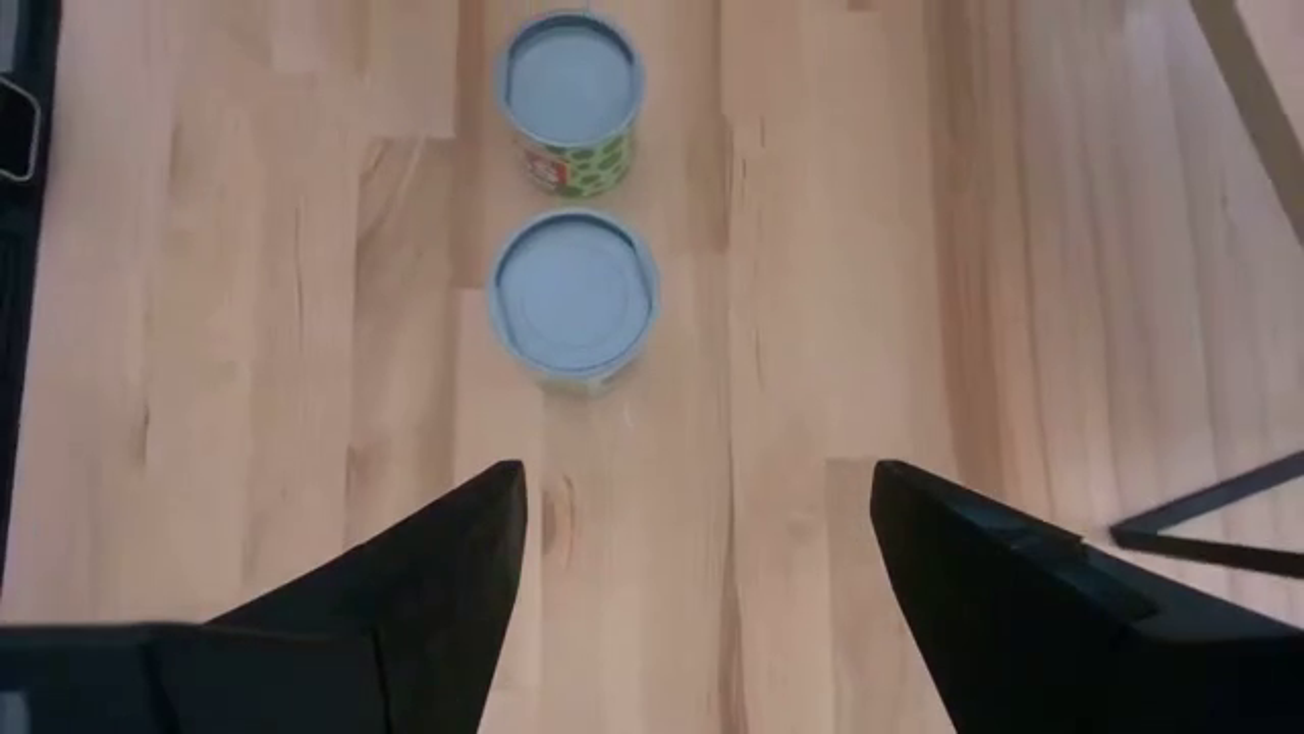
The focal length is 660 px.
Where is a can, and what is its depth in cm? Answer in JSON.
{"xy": [573, 82], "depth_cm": 28.8}
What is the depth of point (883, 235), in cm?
34.7
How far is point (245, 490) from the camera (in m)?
0.310
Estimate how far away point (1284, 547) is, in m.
0.341
